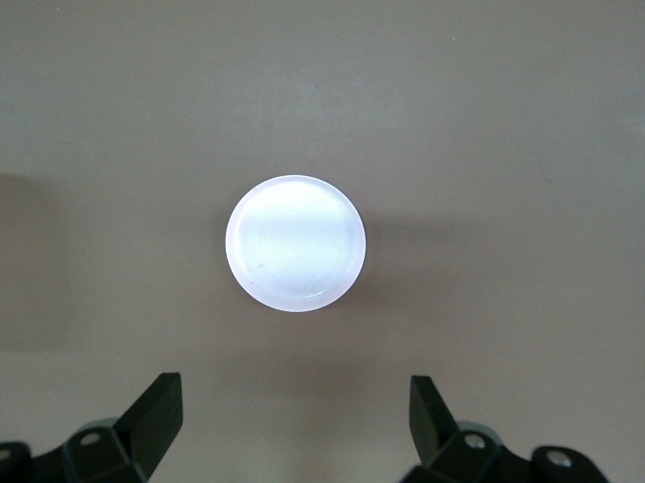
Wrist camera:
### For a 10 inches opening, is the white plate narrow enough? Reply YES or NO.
YES

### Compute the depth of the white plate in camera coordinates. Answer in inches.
Around 20.8 inches.

